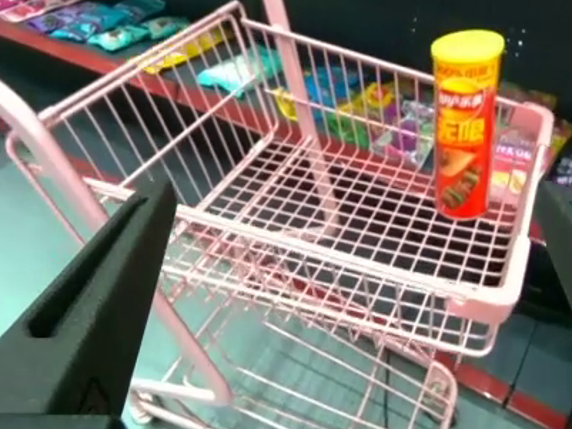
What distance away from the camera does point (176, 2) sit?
1.29 meters

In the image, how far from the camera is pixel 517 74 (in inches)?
33.85

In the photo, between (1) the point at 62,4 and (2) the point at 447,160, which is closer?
(2) the point at 447,160

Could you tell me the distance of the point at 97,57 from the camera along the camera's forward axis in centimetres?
119.5

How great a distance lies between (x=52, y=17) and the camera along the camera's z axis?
134.5 centimetres

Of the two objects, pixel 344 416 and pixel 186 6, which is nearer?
pixel 344 416

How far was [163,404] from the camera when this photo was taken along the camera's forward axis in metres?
1.01

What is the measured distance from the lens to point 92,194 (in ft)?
1.44

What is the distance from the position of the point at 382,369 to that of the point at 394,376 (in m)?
0.03

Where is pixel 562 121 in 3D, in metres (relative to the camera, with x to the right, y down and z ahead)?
(0.524, -0.175, 0.834)

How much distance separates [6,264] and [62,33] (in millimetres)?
705

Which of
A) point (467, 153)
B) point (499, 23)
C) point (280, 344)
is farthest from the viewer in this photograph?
point (280, 344)

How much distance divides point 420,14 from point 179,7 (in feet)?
2.30

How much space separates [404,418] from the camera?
0.95 m

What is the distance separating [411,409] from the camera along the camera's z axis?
96.1 centimetres

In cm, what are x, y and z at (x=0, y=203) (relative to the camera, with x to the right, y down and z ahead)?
(-96.7, -3.8, 166.1)

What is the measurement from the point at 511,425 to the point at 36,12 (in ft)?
5.34

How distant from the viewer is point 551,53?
80.2 centimetres

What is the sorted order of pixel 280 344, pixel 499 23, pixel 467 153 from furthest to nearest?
pixel 280 344, pixel 499 23, pixel 467 153

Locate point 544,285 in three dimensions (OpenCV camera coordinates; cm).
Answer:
(56.9, 15.8, 97.2)

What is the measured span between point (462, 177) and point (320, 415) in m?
0.68

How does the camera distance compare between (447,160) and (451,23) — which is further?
(451,23)

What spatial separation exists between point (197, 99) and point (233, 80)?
95 millimetres
